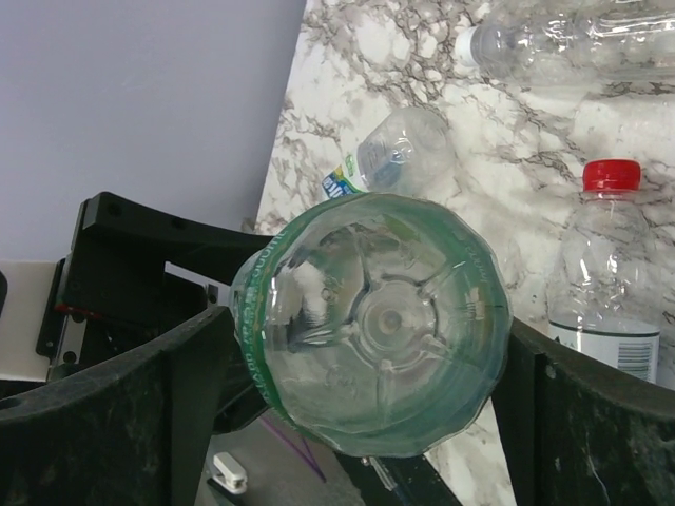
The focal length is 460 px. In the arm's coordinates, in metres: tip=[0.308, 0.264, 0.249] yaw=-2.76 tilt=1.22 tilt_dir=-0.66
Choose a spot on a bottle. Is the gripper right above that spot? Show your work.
Bottle: pixel (604, 278)
Going straight down, the gripper lands at: (655, 297)
Gap right in the image ≈ -0.032 m
Gap up in the image ≈ 0.013 m
Image right, in the arm's axes = (cos(yaw), sin(yaw)) = (cos(-2.76), sin(-2.76)) = (-0.928, -0.372)
Image up, in the arm's axes = (-sin(yaw), cos(yaw)) = (0.372, -0.928)
Move = gap right · image right + gap up · image up = -0.032 · (-0.928, -0.372) + 0.013 · (0.372, -0.928) = (0.035, 0.000) m
Target = tip + move = (0.308, 0.264) + (0.035, 0.000) = (0.343, 0.264) m
Length of the move = √(0.035² + 0.000²) = 0.035 m
Lined up (within 0.02 m)? 0.035 ≥ 0.02, so no
